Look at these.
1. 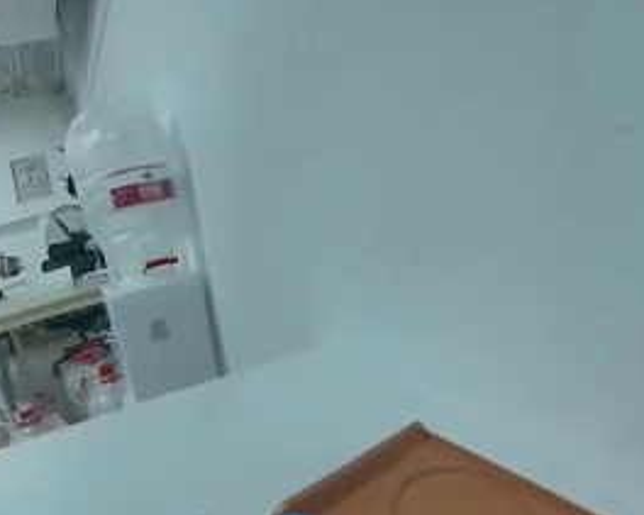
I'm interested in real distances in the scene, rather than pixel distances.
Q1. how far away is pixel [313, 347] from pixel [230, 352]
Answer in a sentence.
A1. I get 45.8 centimetres.

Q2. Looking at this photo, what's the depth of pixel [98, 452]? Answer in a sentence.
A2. I'd estimate 31.9 centimetres.

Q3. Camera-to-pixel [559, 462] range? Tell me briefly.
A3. Estimated at 29.0 centimetres.

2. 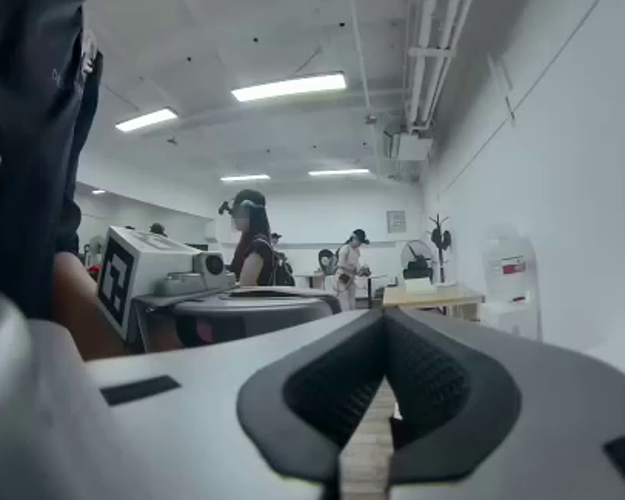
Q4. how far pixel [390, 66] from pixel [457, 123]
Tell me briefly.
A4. About 116.7 centimetres apart.

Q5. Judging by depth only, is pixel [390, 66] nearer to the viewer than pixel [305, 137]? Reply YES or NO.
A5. YES

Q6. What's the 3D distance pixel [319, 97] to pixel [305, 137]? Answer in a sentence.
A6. My estimate is 133.2 centimetres.

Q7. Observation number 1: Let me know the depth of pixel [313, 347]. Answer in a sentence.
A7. That's 65.6 centimetres.

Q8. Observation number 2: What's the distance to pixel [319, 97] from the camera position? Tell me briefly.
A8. Roughly 306.1 centimetres from the viewpoint.

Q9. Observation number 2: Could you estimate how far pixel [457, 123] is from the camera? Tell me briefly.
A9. 216.8 centimetres or so.

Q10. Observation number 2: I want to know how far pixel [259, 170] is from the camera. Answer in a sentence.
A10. It's about 574.6 centimetres away.

